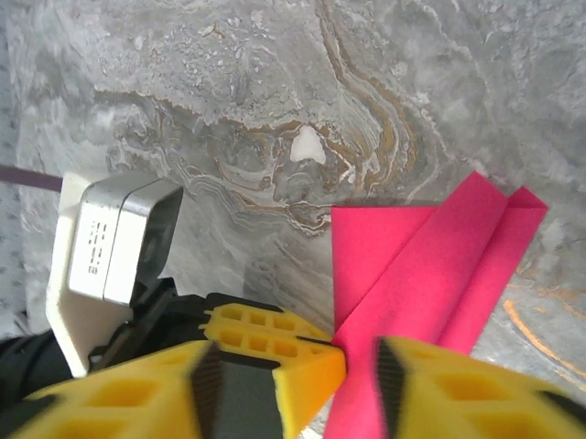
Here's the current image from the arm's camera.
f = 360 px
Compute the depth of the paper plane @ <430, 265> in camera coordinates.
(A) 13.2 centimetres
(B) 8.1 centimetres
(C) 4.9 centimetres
A
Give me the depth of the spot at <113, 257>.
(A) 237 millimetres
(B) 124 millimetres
B
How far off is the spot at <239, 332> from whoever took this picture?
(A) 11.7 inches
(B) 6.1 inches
B
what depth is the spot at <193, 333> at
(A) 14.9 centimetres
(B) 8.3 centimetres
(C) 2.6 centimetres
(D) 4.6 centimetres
A
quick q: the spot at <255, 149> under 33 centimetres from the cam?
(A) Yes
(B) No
A
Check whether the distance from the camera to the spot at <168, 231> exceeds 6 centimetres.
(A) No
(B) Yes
B
